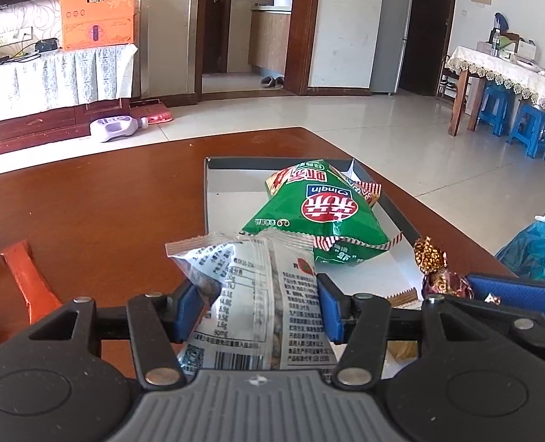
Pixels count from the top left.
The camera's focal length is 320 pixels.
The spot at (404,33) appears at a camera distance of 291 centimetres.
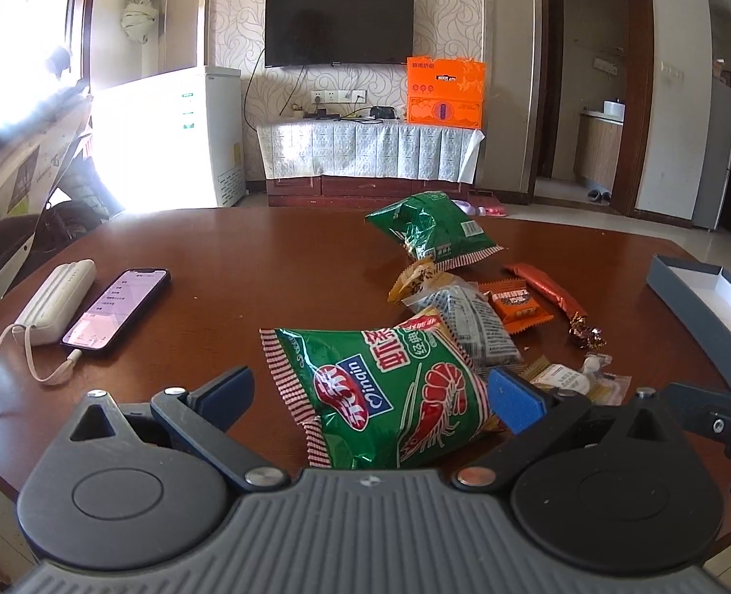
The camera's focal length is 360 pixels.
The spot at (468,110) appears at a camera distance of 167 centimetres.
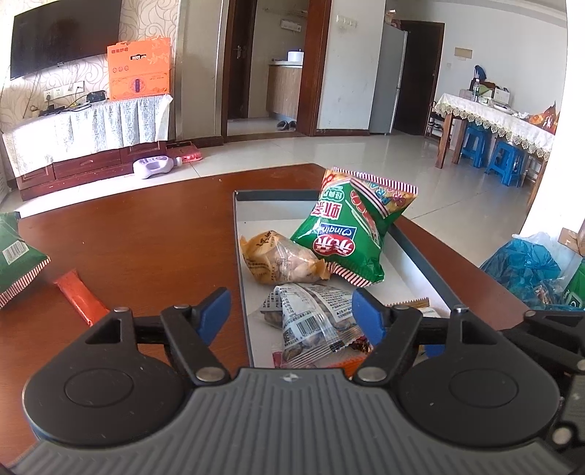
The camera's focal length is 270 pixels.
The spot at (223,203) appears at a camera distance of 39 centimetres.
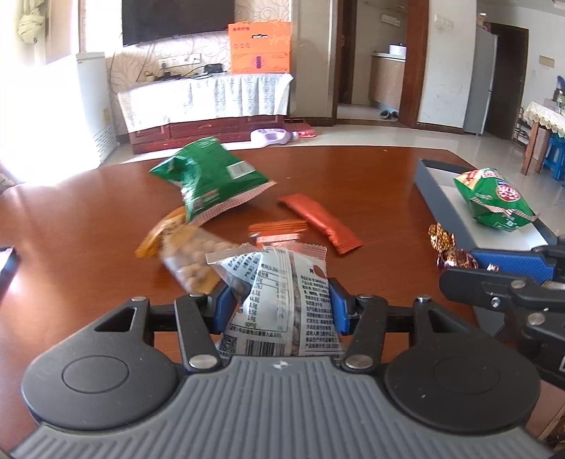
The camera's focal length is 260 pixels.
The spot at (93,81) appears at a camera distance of 135 centimetres.
